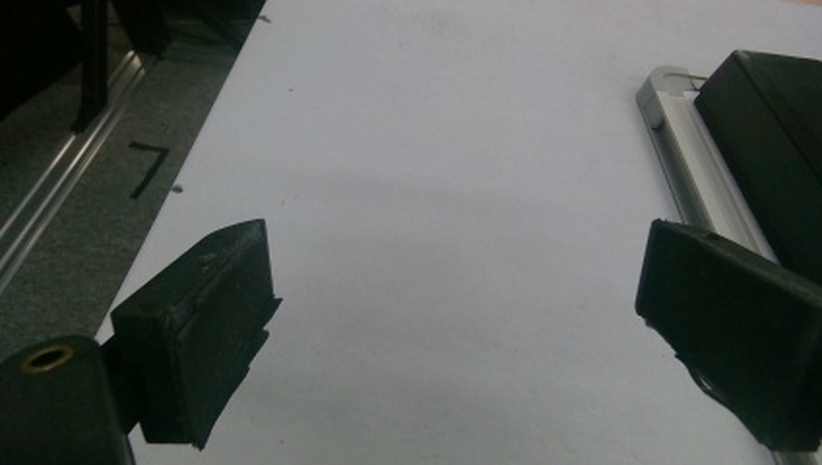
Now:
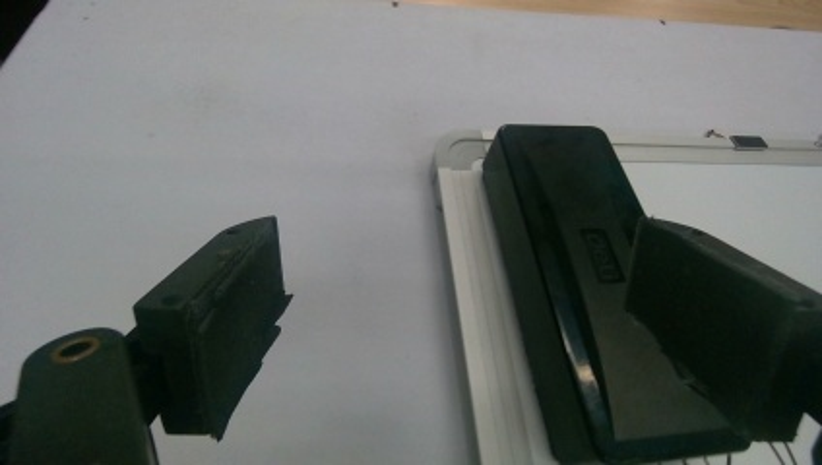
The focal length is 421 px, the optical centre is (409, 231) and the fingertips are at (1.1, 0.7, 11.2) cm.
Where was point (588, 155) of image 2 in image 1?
[816, 79]
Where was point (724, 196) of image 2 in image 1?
out of view
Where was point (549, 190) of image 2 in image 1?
[789, 99]
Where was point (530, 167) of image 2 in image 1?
[770, 81]
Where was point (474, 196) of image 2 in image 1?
[691, 116]
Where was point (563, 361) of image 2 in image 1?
out of view
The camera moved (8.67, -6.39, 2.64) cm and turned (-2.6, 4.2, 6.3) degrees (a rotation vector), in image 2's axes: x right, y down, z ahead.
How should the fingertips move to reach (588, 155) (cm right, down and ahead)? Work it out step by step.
Same point in image 1: (816, 79)
Lens distortion: small
With the camera's turn undone = (816, 79) rotated by (2.6, -4.2, -6.3) degrees = (748, 27)
Parallax in x = 748 - 588 = 160 px
Pixels from centre = 748 - 409 = 339 px
Depth = (focal length * move right - pixels from centre * move ahead) / parallax = (421 * 8.67 - 339 * 2.64) / 160 = (3650.07 - 894.96) / 160 = 2755.11 / 160 = 17.2 cm
Right of the camera = (x - centre x) * depth / focal length = (588 - 409) * 17.2 / 421 = 7.3 cm
Down from the camera = (y - centre y) * depth / focal length = (155 - 231) * 17.2 / 421 = -3.1 cm
Offset = (right, down, depth) - fingertips = (7.3, -3.1, 17.2) - (1.1, 0.7, 11.2) = (6.2, -3.8, 6.0) cm
Between the fingers? no
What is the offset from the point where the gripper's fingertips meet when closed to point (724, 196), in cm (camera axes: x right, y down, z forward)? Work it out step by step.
Same point in image 1: out of view, so can't triangulate
Depth ≈ 20.3 cm
Right of the camera ≈ 15.4 cm
Down from the camera ≈ -1.7 cm
Offset = (right, down, depth) - fingertips = (15.4, -1.7, 20.3) - (1.1, 0.7, 11.2) = (14.3, -2.4, 9.1) cm
Between the fingers? no
